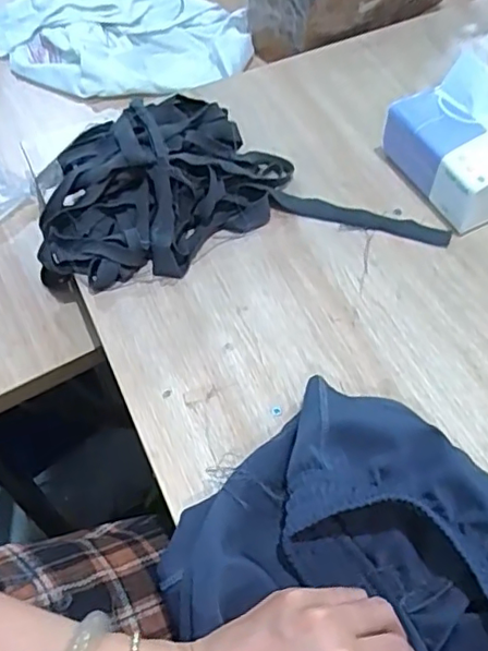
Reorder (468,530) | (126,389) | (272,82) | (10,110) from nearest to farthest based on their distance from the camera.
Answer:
(468,530) < (126,389) < (272,82) < (10,110)

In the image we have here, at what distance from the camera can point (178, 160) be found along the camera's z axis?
0.525 m

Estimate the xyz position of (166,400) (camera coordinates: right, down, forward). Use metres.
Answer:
(-0.058, 0.056, 0.460)

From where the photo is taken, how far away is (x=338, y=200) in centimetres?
56.9

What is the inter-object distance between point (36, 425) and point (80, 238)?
56.5cm

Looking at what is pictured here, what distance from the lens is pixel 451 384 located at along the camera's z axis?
18.53 inches

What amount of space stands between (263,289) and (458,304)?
15.5 centimetres

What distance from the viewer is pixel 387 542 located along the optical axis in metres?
0.384

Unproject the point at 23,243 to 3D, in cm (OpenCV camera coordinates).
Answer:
(-21.2, -7.7, 59.3)

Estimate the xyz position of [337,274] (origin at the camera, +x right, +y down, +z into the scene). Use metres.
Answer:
(0.075, -0.041, 0.523)

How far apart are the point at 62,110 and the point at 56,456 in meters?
0.635

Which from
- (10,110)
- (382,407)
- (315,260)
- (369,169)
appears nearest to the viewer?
(382,407)

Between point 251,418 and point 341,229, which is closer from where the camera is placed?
point 251,418

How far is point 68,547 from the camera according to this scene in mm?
431

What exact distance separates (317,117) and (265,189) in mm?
121

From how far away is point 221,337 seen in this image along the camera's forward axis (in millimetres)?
488

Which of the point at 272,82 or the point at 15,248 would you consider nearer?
the point at 15,248

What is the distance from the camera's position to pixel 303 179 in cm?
58.1

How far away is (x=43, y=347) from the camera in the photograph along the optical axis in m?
0.529

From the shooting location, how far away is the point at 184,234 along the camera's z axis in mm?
534

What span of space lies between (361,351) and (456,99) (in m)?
0.232

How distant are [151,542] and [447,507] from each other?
0.679 feet

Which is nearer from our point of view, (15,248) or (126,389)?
(126,389)
